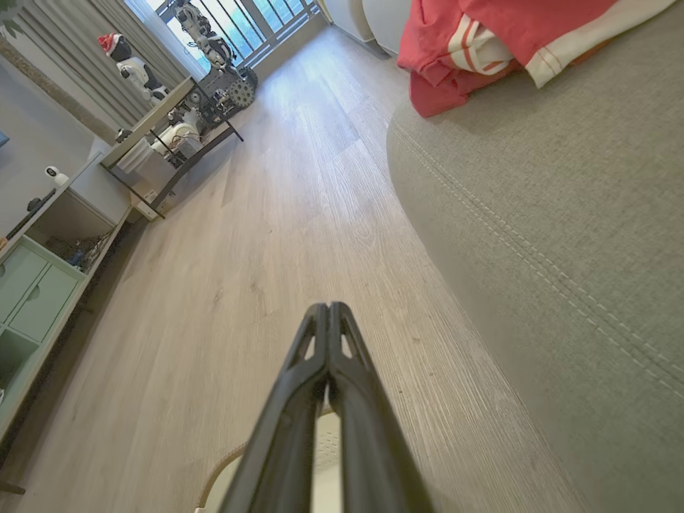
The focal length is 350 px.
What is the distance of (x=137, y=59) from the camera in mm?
2840

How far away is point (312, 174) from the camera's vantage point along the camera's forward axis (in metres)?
1.34

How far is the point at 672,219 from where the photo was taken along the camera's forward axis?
0.16 metres

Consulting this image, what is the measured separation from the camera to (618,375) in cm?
15.8

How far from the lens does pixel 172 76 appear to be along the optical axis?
3176mm

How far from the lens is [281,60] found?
332.7 cm

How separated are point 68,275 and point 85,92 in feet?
7.14

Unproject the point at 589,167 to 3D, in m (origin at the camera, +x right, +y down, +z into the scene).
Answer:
(0.139, -0.050, 0.203)

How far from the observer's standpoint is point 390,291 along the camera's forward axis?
73.7 cm

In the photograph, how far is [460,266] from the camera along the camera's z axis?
26.5cm

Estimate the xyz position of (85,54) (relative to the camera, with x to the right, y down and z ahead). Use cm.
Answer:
(-221.2, -174.9, 290.1)

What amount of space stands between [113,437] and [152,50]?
129.25 inches

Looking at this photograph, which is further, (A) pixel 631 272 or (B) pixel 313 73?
(B) pixel 313 73

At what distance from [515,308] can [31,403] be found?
216.1 cm

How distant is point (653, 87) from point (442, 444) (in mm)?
468

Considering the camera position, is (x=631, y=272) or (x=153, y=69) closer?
(x=631, y=272)

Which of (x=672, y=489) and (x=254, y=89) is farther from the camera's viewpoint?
(x=254, y=89)
